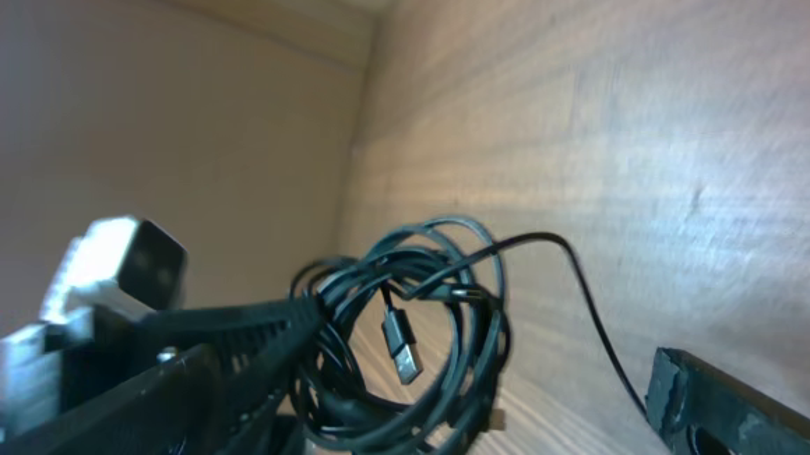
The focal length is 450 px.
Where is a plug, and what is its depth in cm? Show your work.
Location: (395, 327)
Edges: (391, 307), (412, 380)
Apparent span = √((412 − 391)² + (380 − 307)²) = 76 px
Real span ≈ 3.1 cm
Distance = focal length × real span ÷ apparent span = 450 × 3.1 ÷ 76 = 18.4 cm
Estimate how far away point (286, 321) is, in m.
0.195
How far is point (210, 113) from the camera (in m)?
0.779
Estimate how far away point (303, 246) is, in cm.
84.3
